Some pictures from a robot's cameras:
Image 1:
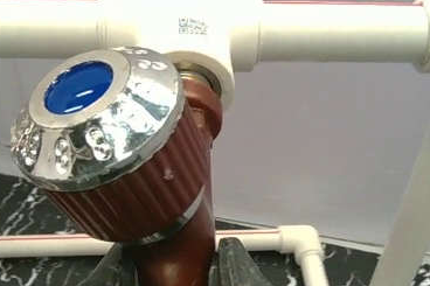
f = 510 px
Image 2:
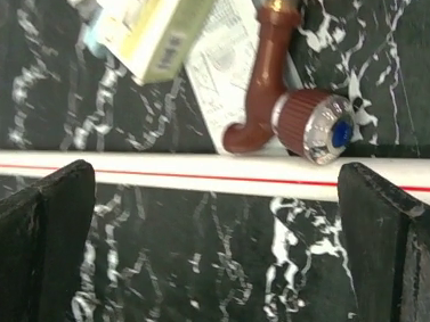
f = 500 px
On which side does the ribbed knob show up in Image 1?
left
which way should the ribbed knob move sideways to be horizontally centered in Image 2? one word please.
left
